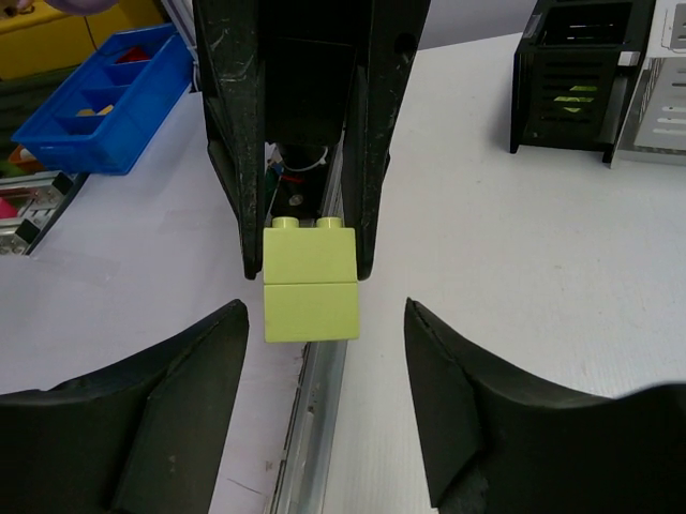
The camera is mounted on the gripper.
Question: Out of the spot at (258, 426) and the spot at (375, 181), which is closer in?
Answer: spot at (375, 181)

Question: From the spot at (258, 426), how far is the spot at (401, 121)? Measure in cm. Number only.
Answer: 44.8

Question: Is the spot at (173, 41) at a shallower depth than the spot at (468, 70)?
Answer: No

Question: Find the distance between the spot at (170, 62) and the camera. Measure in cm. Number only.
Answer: 79.5

